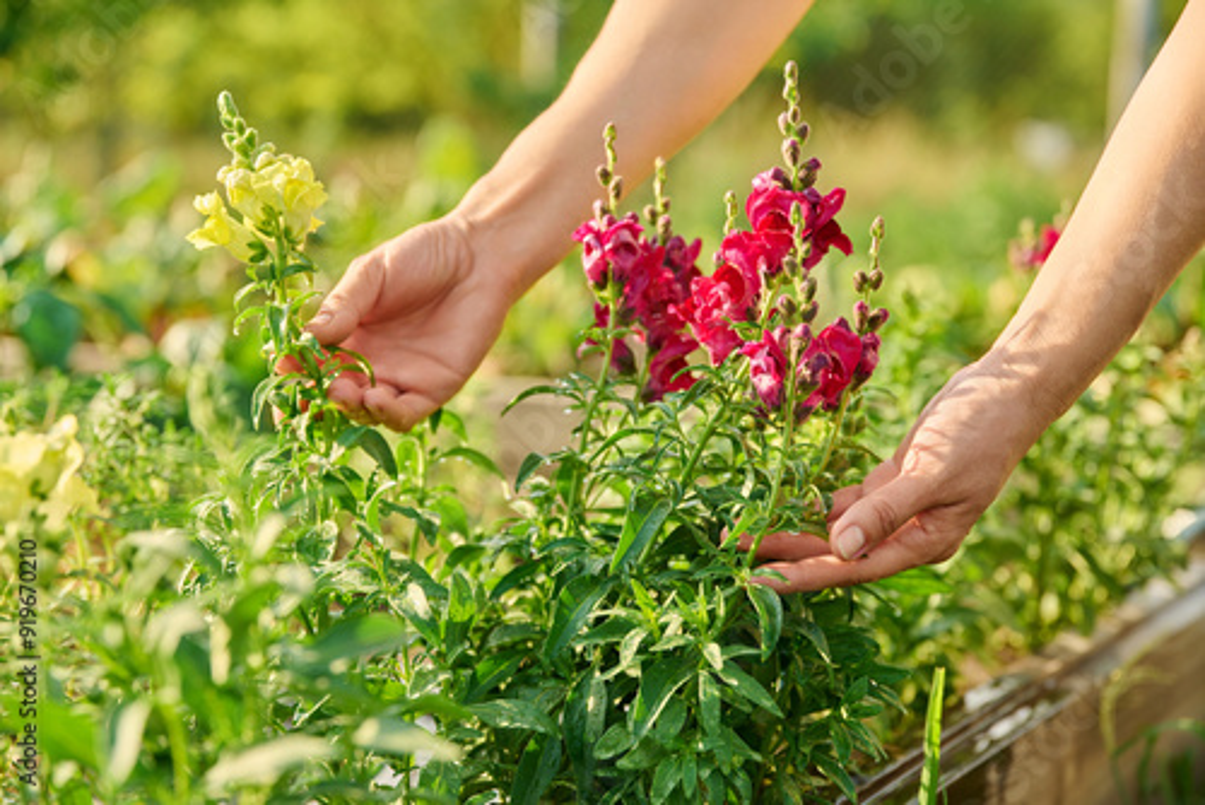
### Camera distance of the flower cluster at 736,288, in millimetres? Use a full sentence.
Seen from the camera, the flower cluster at 736,288 lies at a depth of 1161 millimetres.

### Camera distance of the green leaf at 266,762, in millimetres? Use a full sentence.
The green leaf at 266,762 lies at roughly 845 millimetres from the camera.

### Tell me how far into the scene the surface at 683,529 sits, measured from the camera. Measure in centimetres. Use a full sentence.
The z-distance from the camera to the surface at 683,529 is 117 centimetres.

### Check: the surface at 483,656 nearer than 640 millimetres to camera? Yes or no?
no

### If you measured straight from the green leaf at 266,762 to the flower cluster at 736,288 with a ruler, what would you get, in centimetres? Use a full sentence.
In the real scene, the green leaf at 266,762 and the flower cluster at 736,288 are separated by 45 centimetres, point to point.

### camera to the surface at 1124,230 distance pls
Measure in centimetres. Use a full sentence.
Along the camera's viewing axis, the surface at 1124,230 is 120 centimetres out.

